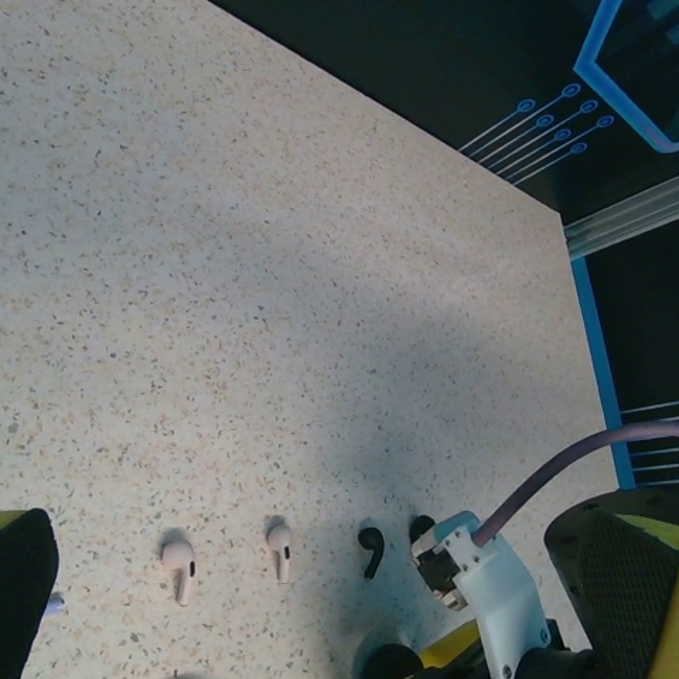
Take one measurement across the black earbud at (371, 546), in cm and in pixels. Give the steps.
Physical size ≈ 3.3 cm
Edges: (371, 526), (371, 579)
Size in pixels = 579 − 526 = 53 px
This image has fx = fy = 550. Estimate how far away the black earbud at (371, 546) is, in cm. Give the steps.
Distance from the camera = focal length × physical size / size in pixels = 550 × 3.3 / 53 = 34.2 cm
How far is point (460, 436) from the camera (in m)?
0.48
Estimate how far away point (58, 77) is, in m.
0.33
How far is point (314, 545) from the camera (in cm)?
35.0
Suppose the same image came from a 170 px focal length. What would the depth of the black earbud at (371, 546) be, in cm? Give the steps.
Distance from the camera = focal length × physical size / size in pixels = 170 × 3.3 / 53 = 10.6 cm
